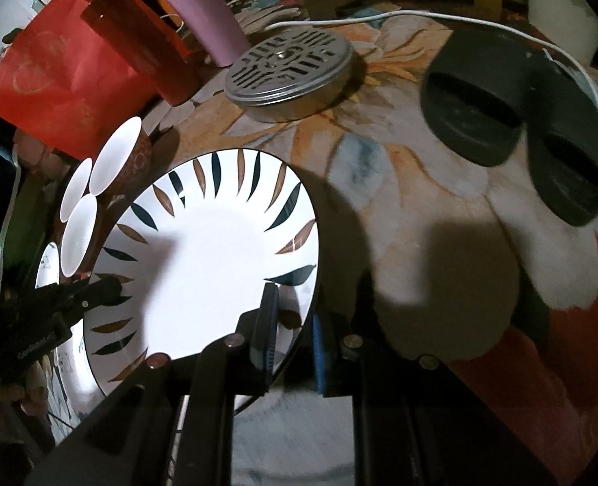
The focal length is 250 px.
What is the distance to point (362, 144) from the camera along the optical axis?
183mm

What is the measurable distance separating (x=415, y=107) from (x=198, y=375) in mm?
235

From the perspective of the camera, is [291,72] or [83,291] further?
[291,72]

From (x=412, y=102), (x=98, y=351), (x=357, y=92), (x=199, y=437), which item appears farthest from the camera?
(x=357, y=92)

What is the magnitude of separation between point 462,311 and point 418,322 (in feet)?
0.102

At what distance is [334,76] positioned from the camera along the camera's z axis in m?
0.175

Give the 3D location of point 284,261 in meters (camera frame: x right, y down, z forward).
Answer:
(-0.008, 0.011, 0.147)

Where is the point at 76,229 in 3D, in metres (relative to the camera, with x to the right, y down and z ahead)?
(-0.306, -0.015, 0.240)

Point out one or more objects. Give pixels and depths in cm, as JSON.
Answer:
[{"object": "flower-patterned bench", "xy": [436, 227], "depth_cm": 14.9}]

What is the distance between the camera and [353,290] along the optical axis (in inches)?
6.09

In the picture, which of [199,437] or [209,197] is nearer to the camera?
[199,437]

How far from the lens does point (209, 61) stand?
319 mm

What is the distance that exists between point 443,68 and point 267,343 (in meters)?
0.226

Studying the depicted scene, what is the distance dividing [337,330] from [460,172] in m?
0.149

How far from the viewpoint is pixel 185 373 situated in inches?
2.68

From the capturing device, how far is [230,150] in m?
0.177

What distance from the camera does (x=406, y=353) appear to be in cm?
13.3

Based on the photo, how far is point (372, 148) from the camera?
0.179 metres
